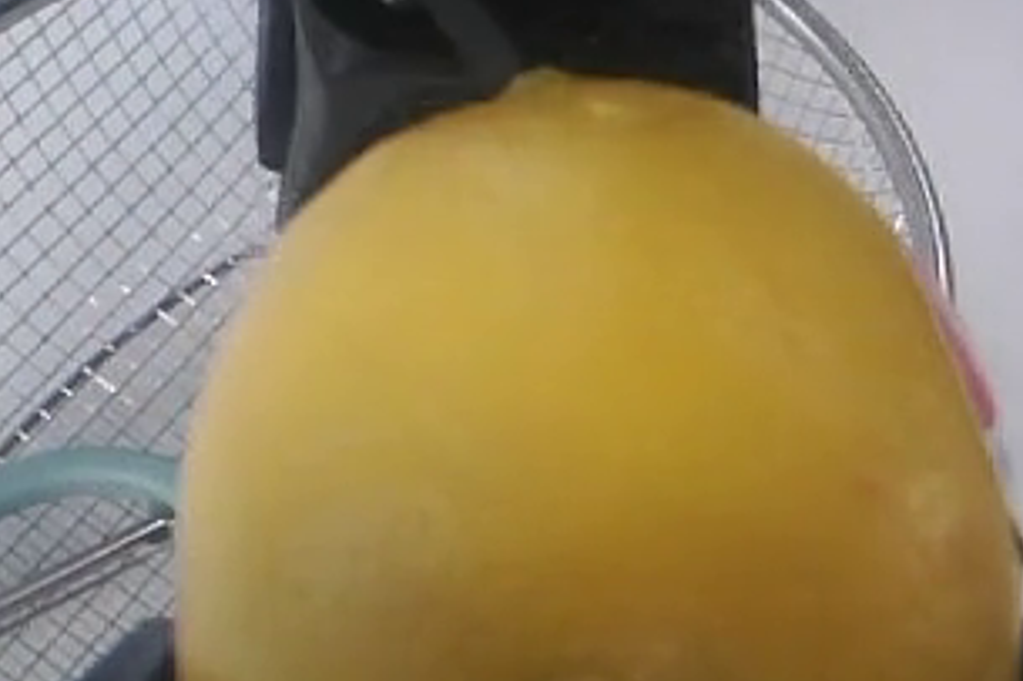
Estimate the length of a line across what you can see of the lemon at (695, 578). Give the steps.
Actual size ≈ 5.1 cm
Opposite edges: (182, 578), (1017, 578)
Apparent size = 1017 - 182 = 835 px
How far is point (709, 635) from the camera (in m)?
0.089
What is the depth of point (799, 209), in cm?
10.5
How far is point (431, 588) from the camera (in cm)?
9.0
